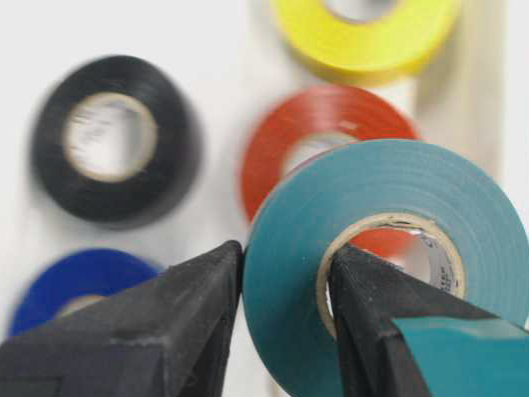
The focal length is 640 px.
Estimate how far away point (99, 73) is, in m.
0.26
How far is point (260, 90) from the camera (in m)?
0.27
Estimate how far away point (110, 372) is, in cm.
9.1
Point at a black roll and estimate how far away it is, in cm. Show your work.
Pixel: (117, 136)
Endpoints: (54, 200), (177, 90)
Span in the image = sqrt((177 - 54)^2 + (200 - 90)^2) = 165 px
Actual span: about 6.7 cm
Depth = focal length * actual span / span in the image = 640 * 6.7 / 165 = 26.0 cm
